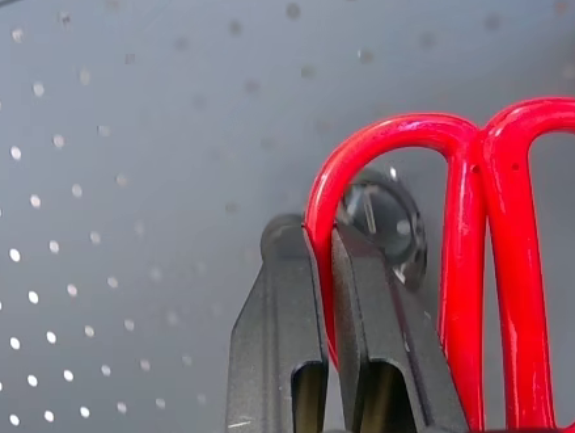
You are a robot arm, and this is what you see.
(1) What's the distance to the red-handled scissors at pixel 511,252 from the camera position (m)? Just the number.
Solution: 0.117
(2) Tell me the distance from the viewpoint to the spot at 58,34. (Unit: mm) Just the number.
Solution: 223
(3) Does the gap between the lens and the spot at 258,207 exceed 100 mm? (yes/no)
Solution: yes
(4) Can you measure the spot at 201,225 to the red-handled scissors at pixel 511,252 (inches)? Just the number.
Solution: 5.9
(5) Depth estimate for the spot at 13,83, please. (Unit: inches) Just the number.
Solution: 9.3
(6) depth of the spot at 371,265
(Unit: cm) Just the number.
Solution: 11.4
